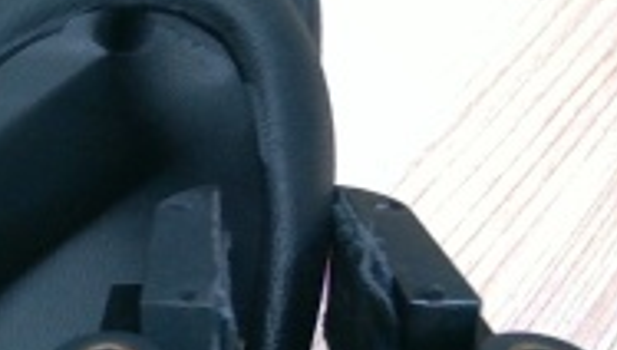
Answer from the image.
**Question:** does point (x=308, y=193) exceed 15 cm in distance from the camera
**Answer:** No.

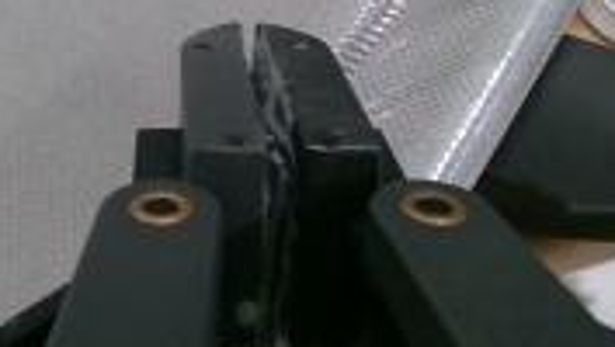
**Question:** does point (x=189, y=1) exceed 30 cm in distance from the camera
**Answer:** No.

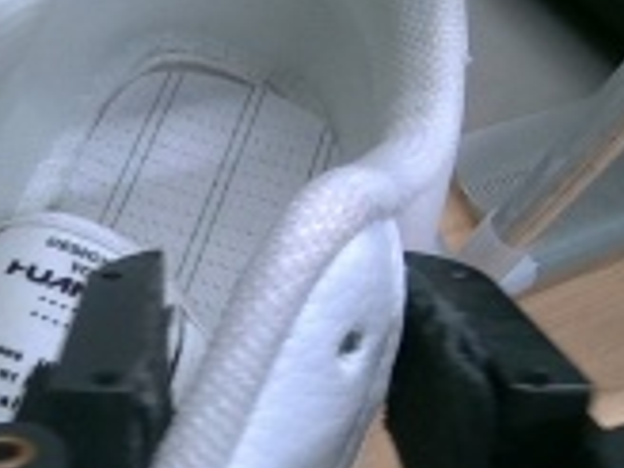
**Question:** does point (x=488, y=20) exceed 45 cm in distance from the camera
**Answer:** No.

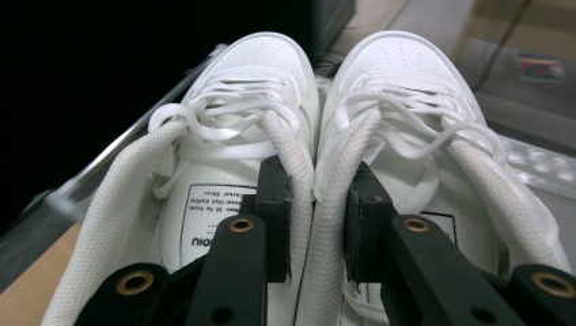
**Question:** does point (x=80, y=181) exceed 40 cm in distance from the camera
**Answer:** No.

